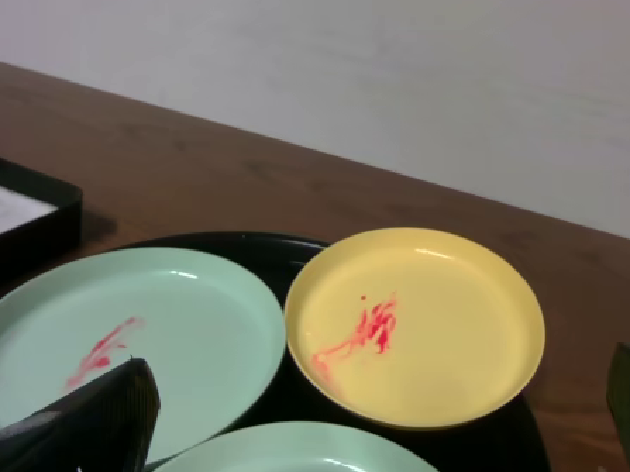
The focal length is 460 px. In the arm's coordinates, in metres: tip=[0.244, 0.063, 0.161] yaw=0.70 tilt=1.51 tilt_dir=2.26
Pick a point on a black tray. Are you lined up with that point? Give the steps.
Black tray: pixel (492, 447)
Going straight down, the gripper lands: below the image
Gap right in the image ≈ 0.102 m
Gap up in the image ≈ 0.115 m
Image right, in the arm's axes = (cos(yaw), sin(yaw)) = (cos(0.70), sin(0.70)) = (0.765, 0.644)
Image up, in the arm's axes = (-sin(yaw), cos(yaw)) = (-0.644, 0.765)
Move = gap right × image right + gap up × image up = 0.102 × (0.765, 0.644) + 0.115 × (-0.644, 0.765) = (0.004, 0.154) m
Goal = tip + move = (0.244, 0.063) + (0.004, 0.154) = (0.248, 0.217) m
Distance to move = √(0.004² + 0.154²) = 0.154 m
Lined up (within 0.02 m)? 0.154 ≥ 0.02, so no
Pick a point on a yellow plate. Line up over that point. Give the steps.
Yellow plate: pixel (415, 321)
Going straight down, the gripper lands: below the image
Gap right in the image ≈ 0.058 m
Gap up in the image ≈ 0.204 m
Image right, in the arm's axes = (cos(yaw), sin(yaw)) = (cos(0.70), sin(0.70)) = (0.765, 0.644)
Image up, in the arm's axes = (-sin(yaw), cos(yaw)) = (-0.644, 0.765)
Move = gap right × image right + gap up × image up = 0.058 × (0.765, 0.644) + 0.204 × (-0.644, 0.765) = (-0.087, 0.193) m
Goal = tip + move = (0.244, 0.063) + (-0.087, 0.193) = (0.157, 0.256) m
Distance to move = √((-0.087)² + 0.193²) = 0.212 m
Lined up before moving (within 0.02 m)? 0.212 ≥ 0.02, so no
